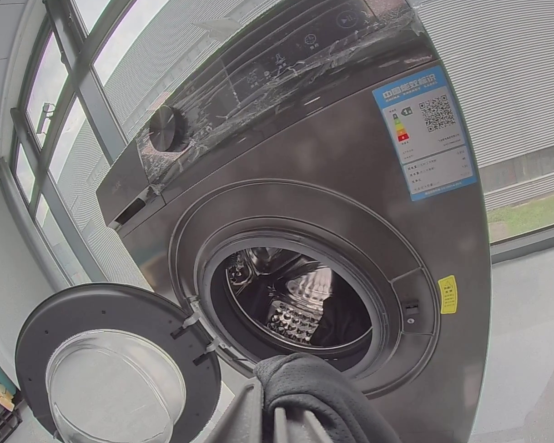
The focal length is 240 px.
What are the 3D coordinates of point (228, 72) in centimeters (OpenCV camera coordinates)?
(-5.0, -16.3, 23.4)

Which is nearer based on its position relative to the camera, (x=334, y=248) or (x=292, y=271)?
(x=334, y=248)

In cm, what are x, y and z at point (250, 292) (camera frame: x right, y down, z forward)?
(-7.5, 20.6, 66.4)

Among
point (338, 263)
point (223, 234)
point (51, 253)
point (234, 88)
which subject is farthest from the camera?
point (51, 253)

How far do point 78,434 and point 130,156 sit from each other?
0.597 metres

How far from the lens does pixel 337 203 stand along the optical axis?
0.255m

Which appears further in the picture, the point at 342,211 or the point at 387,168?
the point at 342,211

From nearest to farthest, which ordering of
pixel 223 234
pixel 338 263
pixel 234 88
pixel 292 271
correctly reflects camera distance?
pixel 234 88 → pixel 338 263 → pixel 223 234 → pixel 292 271

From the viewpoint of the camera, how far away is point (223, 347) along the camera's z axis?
46.4cm

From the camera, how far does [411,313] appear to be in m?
0.266

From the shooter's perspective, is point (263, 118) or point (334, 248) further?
point (334, 248)

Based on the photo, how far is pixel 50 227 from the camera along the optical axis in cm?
223.4

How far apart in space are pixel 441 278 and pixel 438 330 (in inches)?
3.36

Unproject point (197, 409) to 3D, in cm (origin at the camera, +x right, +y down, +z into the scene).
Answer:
(-17.3, 41.2, 40.2)

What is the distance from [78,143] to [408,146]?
2.227 metres

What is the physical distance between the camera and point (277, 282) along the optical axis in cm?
72.8

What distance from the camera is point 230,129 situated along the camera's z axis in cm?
25.5

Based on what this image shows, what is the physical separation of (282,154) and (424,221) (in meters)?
0.163

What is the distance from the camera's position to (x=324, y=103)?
21.5cm

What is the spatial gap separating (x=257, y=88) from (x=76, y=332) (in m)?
0.495

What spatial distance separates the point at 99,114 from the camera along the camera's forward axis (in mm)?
1233

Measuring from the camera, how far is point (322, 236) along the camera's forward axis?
11.10 inches

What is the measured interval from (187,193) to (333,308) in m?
0.408
